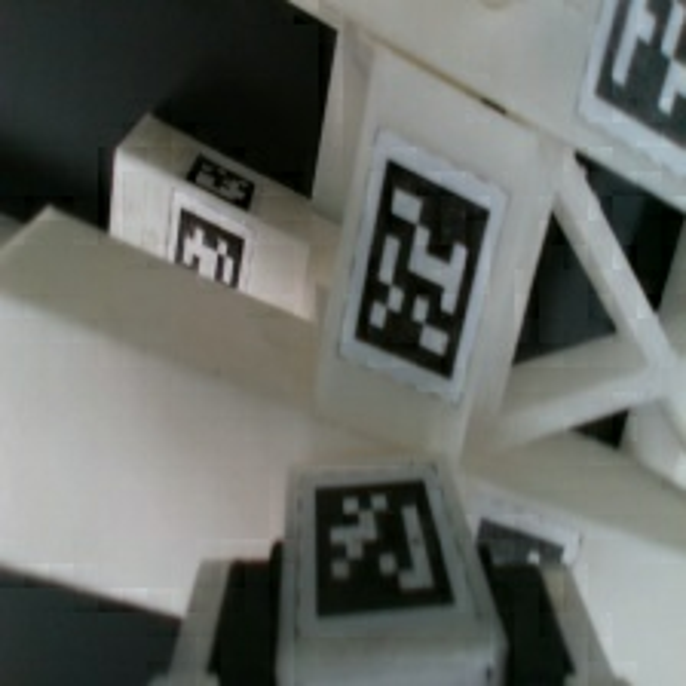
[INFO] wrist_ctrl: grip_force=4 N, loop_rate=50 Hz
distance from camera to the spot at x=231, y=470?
9.4 centimetres
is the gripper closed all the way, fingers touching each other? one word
No
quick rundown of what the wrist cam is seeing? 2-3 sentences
Several white or cream parts are piled close together, many carrying black-and-white square-patterned markers. Thin crossing struts are visible on the right, and a tagged block sits at the bottom between dark finger pads. The background showing through the gaps is dark.
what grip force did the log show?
The log shows a grip force of 4 N.
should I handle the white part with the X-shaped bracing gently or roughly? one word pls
Gently
